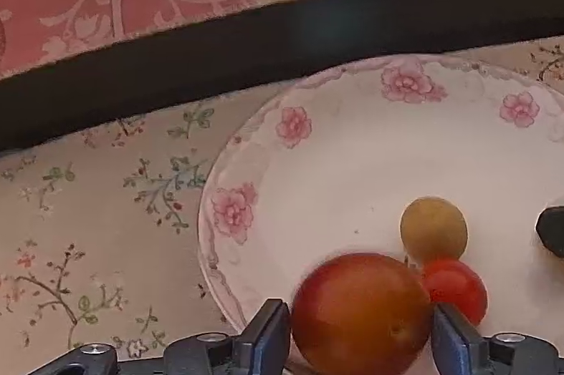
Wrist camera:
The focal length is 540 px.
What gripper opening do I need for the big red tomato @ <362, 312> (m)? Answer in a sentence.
The physical width of the big red tomato @ <362, 312> comes out to 0.038 metres.
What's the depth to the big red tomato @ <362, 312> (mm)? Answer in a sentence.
The distance between the lens and the big red tomato @ <362, 312> is 136 millimetres.
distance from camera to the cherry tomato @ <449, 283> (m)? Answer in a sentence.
The cherry tomato @ <449, 283> lies at roughly 0.184 metres from the camera.
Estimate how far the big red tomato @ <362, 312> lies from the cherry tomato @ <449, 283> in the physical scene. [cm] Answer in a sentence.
In the real scene, the cherry tomato @ <449, 283> and the big red tomato @ <362, 312> are separated by 5.7 centimetres, point to point.
